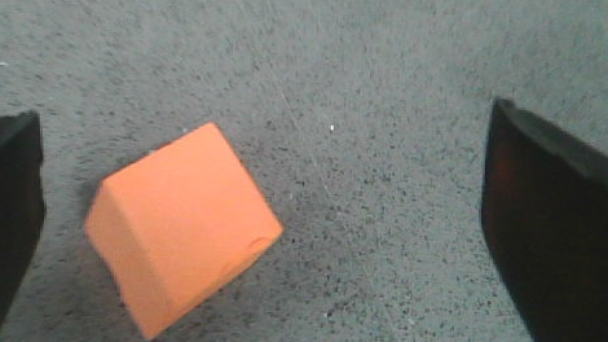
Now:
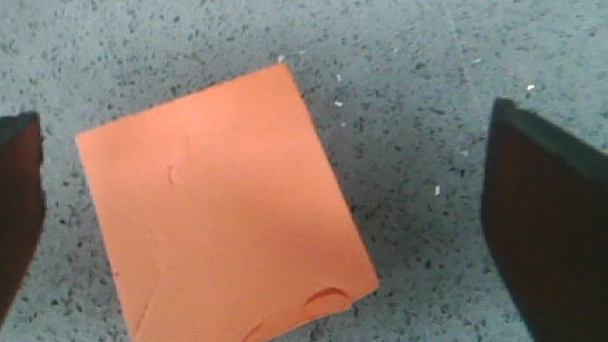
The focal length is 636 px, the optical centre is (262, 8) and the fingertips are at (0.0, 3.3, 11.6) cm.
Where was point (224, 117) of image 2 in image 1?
[184, 157]
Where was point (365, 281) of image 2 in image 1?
[276, 229]
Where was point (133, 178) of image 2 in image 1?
[144, 196]
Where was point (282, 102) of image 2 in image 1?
[216, 143]
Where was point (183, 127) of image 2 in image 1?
[162, 166]
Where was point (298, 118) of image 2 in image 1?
[226, 150]
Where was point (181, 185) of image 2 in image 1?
[168, 198]
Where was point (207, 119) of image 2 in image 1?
[175, 160]
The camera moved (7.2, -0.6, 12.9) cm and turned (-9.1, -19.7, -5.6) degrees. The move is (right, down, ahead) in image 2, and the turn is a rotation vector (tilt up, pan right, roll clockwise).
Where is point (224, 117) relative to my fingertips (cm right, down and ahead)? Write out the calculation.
In image 1: (184, 157)
Lens distortion: small
Corrected for the turn = (184, 157) rotated by (9.1, 19.7, 5.6) degrees = (395, 57)
Shift in x = 395 - 224 = 171 px
Pixels from centre = 395 - 262 = 133 px
Depth = (focal length * move right - pixels from centre * move ahead) / shift = (636 * 7.2 - 133 * 12.9) / 171 = (4579.2 - 1715.7) / 171 = 2863.5 / 171 = 16.7 cm
Right of the camera = (x - centre x) * depth / focal length = (224 - 262) * 16.7 / 636 = -1.0 cm
Down from the camera = (y - centre y) * depth / focal length = (117 - 8) * 16.7 / 636 = 2.9 cm
Offset = (right, down, depth) - fingertips = (-1.0, 2.9, 16.7) - (0.0, 3.3, 11.6) = (-1.0, -0.4, 5.1) cm
Between the fingers? no
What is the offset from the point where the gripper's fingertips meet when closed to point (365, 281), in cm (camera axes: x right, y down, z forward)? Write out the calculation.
In image 1: (276, 229)
Lens distortion: small
Corrected for the turn = (276, 229) rotated by (9.1, 19.7, 5.6) degrees = (482, 141)
Shift in y = 141 - 281 = -140 px
Pixels from centre = 141 - 8 = 133 px
Depth = (focal length * move down - pixels from centre * move ahead) / shift = (636 * (-0.6) - 133 * 12.9) / (-140) = (-381.6 - 1715.7) / (-140) = -2097.3 / (-140) = 15.0 cm
Right of the camera = (x - centre x) * depth / focal length = (365 - 262) * 15.0 / 636 = 2.4 cm
Down from the camera = (y - centre y) * depth / focal length = (281 - 8) * 15.0 / 636 = 6.4 cm
Offset = (right, down, depth) - fingertips = (2.4, 6.4, 15.0) - (0.0, 3.3, 11.6) = (2.4, 3.1, 3.4) cm
Between the fingers? no
